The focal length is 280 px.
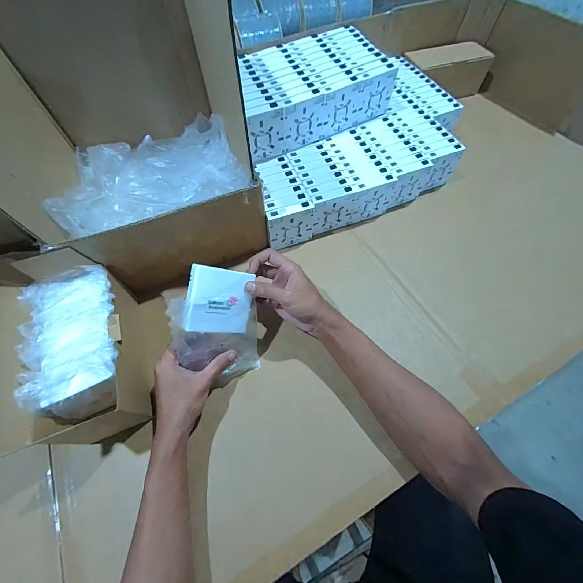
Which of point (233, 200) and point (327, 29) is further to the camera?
point (327, 29)

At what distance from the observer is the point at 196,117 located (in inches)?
22.46

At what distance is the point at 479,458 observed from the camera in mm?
297

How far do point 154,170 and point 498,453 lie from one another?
138.0 cm

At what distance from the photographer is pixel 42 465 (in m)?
0.366

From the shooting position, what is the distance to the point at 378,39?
66.6 centimetres

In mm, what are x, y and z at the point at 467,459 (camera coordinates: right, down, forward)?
(192, 183, 300)

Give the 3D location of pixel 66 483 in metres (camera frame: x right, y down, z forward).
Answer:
(-0.295, 0.251, 0.360)

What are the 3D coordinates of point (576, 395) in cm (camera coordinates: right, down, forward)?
(115.8, 42.3, 111.6)

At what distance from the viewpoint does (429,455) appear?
32.3cm

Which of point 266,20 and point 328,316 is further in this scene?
point 266,20

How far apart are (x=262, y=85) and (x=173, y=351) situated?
0.479 m

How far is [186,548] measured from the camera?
0.307 metres

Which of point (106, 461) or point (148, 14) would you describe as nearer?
point (106, 461)

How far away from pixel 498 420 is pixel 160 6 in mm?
1490

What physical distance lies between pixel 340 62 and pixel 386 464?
27.57 inches

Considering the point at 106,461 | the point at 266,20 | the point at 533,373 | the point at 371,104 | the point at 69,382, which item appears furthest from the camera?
the point at 266,20

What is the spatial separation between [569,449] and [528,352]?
89.7 cm

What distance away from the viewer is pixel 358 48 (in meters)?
0.563

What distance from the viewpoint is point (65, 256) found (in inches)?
15.19

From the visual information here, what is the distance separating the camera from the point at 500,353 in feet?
1.461

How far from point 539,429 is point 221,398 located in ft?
4.046

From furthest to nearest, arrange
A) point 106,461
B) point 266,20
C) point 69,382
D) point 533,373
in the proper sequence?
point 266,20
point 533,373
point 106,461
point 69,382
